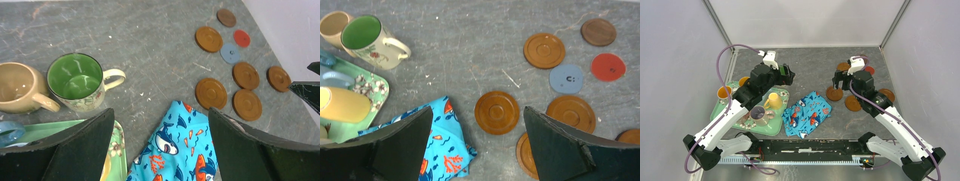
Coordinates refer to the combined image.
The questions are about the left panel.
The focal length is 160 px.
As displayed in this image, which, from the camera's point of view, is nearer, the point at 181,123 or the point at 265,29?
the point at 181,123

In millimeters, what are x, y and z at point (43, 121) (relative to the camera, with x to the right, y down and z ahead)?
(-273, 69, 370)

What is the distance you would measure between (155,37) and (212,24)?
25.5 cm

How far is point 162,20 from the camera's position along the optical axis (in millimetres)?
572

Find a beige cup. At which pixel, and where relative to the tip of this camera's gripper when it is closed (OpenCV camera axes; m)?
(17, 87), offset (-0.325, -0.028, 0.213)

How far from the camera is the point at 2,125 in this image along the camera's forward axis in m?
0.267

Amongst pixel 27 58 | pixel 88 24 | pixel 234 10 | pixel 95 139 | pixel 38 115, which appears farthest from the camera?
pixel 234 10

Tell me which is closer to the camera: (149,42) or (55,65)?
(55,65)

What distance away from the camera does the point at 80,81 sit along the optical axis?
407 millimetres

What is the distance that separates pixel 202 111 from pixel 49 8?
541 millimetres

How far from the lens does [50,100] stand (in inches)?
12.76

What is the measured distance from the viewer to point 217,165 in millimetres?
420

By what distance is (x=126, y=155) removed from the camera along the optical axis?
376 millimetres

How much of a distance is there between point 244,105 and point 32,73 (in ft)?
1.883

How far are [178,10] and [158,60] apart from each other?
0.242 m

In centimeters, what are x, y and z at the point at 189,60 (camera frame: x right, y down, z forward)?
(9.0, -10.0, 54.3)

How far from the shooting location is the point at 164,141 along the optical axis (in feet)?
1.247

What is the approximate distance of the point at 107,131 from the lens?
0.419ft
